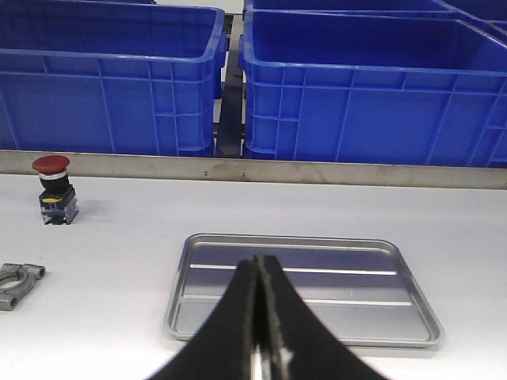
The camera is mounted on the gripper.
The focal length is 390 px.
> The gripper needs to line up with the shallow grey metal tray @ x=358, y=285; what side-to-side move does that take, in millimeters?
Looks like 102mm right.
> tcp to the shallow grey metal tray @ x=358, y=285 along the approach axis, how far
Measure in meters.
Roughly 0.232m ahead of the tips.
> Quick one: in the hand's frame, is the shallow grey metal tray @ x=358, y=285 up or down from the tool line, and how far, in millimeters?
Move the gripper 164mm down.
